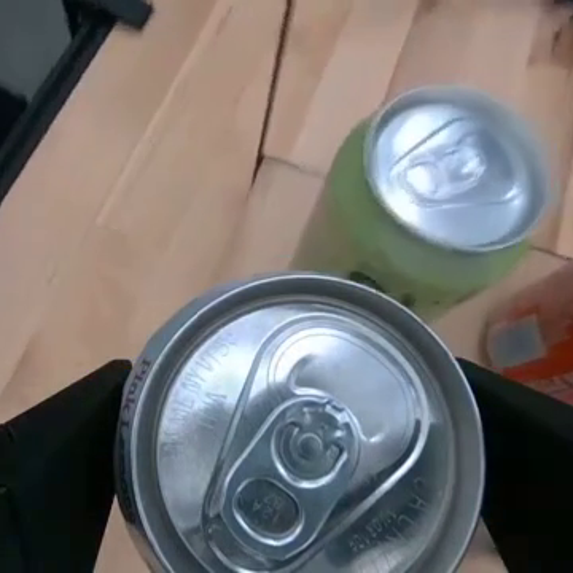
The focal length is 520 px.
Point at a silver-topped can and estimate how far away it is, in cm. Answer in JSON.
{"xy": [303, 463], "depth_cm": 7.8}
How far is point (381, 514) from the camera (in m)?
0.077
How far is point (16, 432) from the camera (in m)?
0.072
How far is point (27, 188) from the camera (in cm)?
31.5
